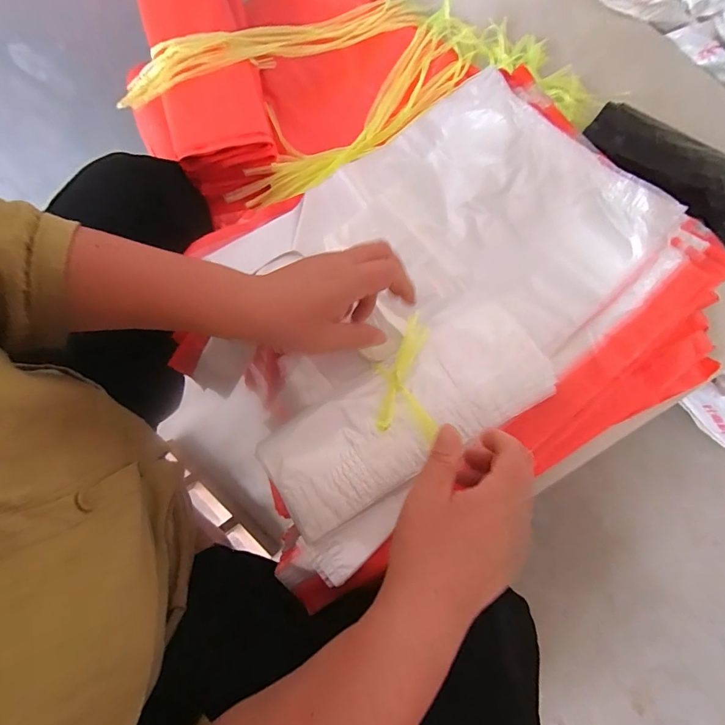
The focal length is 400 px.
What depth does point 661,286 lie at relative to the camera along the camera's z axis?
0.340 m

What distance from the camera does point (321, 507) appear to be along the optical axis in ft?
1.113

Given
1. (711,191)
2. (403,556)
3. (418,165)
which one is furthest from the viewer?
(711,191)

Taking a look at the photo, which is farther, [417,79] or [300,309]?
[417,79]

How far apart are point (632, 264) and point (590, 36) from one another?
577 millimetres

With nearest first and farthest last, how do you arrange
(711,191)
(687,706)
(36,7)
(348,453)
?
(348,453) → (711,191) → (36,7) → (687,706)

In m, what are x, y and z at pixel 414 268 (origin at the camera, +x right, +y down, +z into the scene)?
(0.054, -0.097, 0.409)

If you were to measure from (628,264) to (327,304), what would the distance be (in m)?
0.271

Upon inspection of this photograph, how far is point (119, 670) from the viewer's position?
0.225m

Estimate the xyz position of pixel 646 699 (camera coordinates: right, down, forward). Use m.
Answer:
(0.506, 0.601, 0.712)

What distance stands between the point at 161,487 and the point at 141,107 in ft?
1.551

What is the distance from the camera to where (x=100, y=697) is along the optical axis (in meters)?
0.211

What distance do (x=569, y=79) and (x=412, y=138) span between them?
353 mm

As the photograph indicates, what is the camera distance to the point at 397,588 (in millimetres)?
260

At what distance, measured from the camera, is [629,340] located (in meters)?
0.356

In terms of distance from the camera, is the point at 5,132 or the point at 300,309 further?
the point at 5,132

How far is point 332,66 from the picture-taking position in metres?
0.596

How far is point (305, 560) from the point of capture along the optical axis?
1.146ft

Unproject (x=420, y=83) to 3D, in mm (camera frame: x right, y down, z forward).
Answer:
(82, -394, 565)

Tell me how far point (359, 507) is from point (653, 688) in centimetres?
83.3

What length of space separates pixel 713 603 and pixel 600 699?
344 mm

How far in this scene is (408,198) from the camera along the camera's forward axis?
42.4 centimetres

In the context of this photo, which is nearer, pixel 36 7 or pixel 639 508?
pixel 36 7
